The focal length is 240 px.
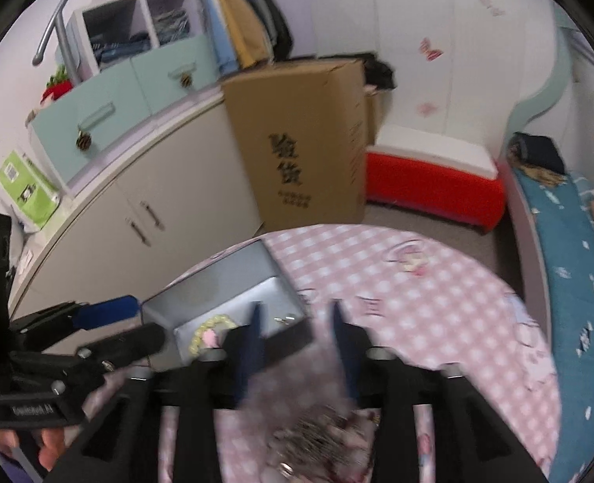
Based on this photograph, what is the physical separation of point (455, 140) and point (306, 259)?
1325 mm

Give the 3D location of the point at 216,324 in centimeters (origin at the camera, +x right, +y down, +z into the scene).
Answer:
(-8.9, 9.1, 24.6)

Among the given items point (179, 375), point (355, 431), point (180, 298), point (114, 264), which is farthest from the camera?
point (114, 264)

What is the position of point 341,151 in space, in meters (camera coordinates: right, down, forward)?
(0.148, -0.298, 0.755)

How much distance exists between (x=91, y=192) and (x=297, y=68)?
719 mm

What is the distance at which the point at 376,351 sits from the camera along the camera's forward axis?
0.08 metres

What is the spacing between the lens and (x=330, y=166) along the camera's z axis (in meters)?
0.82

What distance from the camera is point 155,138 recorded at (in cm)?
60.0

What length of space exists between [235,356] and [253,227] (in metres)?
1.15

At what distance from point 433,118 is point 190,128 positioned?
1.23 metres

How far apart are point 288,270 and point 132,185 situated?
585 millimetres

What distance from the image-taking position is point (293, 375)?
0.20 meters

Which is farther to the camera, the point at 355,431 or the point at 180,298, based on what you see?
the point at 180,298

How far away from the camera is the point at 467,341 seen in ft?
0.61

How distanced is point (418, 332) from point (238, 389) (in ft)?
0.67

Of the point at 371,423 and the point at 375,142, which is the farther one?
the point at 375,142

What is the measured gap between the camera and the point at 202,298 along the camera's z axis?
0.24 meters

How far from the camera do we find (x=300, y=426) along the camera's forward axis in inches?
6.54

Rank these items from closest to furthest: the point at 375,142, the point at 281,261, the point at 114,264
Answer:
the point at 281,261, the point at 114,264, the point at 375,142

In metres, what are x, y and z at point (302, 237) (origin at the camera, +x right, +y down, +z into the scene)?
(0.008, -0.005, 0.315)

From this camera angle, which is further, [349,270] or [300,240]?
[300,240]

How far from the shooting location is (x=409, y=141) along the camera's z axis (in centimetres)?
108.1

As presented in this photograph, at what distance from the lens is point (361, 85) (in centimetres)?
77.0
